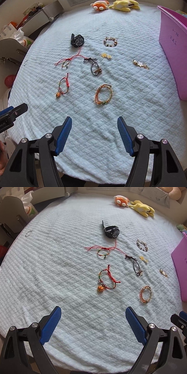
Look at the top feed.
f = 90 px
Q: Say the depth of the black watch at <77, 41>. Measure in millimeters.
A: about 358 mm
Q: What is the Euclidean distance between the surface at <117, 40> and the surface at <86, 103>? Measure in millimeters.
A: about 301 mm
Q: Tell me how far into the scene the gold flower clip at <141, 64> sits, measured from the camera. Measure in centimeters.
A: about 26.1 cm
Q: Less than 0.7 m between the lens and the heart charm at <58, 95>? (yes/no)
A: yes
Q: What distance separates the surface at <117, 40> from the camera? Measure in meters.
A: about 0.329 m
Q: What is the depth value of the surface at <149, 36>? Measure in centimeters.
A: about 29.2 cm
